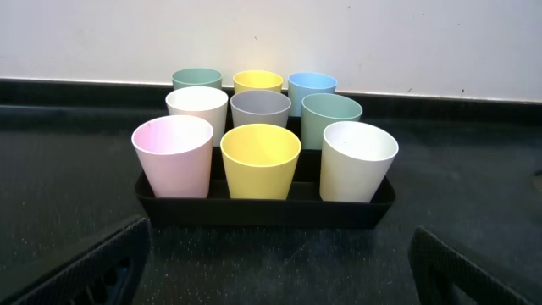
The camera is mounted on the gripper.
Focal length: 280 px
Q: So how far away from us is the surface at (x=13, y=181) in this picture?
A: 32.6 cm.
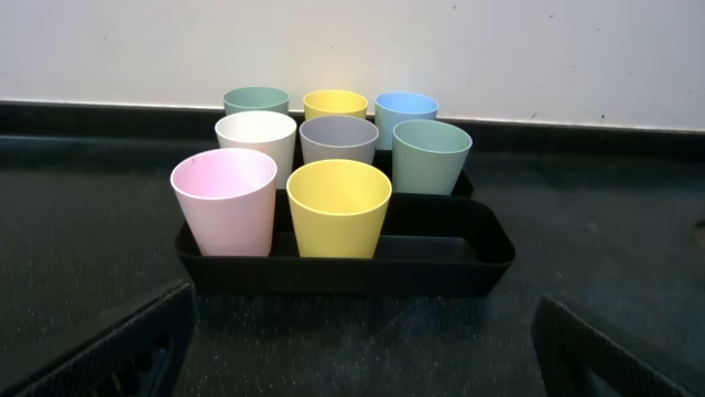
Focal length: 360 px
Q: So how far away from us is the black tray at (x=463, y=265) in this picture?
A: 25.7 cm.
